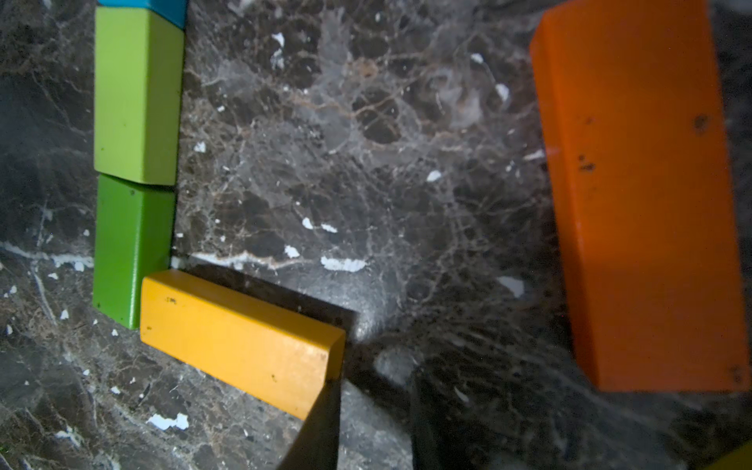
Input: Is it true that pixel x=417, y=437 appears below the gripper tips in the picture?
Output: Yes.
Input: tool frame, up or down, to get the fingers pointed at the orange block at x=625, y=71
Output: In the gripper's own frame, pointing straight at the orange block at x=625, y=71 requires the gripper to move up.
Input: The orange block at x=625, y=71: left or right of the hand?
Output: Right.
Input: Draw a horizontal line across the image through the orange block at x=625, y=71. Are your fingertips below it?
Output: Yes.
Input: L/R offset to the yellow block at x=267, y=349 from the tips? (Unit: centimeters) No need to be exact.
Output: Roughly 4 cm left for the yellow block at x=267, y=349.
